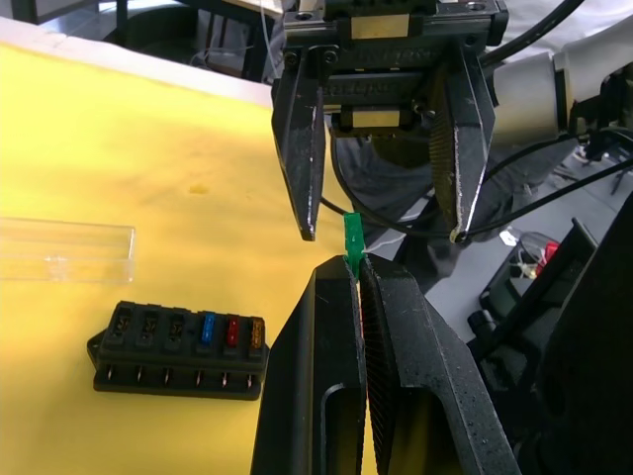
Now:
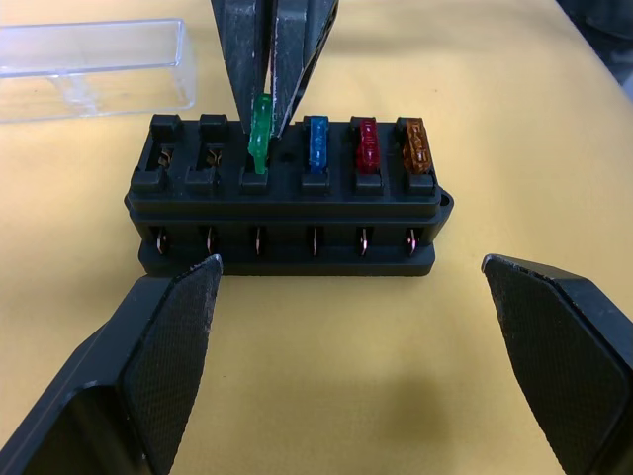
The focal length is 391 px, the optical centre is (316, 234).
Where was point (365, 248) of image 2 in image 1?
[225, 384]
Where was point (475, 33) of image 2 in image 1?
[312, 248]
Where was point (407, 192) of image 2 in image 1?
[248, 358]
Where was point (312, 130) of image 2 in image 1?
[206, 320]
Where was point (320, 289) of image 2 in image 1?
[197, 405]
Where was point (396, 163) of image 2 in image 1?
[246, 340]
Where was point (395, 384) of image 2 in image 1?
[230, 458]
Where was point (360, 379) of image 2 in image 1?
[212, 456]
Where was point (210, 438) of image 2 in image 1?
out of view
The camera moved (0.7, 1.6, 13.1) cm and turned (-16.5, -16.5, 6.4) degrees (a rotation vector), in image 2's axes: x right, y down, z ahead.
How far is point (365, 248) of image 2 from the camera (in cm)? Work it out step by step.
Match in image 1: (225, 384)
Lens distortion: small
Corrected for the turn = (225, 384) rotated by (16.5, 16.5, -6.4) degrees = (352, 265)
Shift in y = 265 − 248 = 17 px
Pixels from centre = 265 − 234 = 31 px
Depth = (focal length × move down − pixels from centre × move ahead) / shift = (391 × 1.6 − 31 × 13.1) / 17 = (625.6 − 406.1) / 17 = 219.5 / 17 = 12.9 cm
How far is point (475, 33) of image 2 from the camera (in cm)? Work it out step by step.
Match in image 1: (312, 248)
Lens distortion: small
Corrected for the turn = (312, 248) rotated by (16.5, 16.5, -6.4) degrees = (425, 125)
Shift in y = 125 − 33 = 92 px
Pixels from centre = 125 − 234 = -109 px
Depth = (focal length × move down − pixels from centre × move ahead) / shift = (391 × 1.6 − (-109) × 13.1) / 92 = (625.6 − (-1427.9)) / 92 = 2053.5 / 92 = 22.3 cm
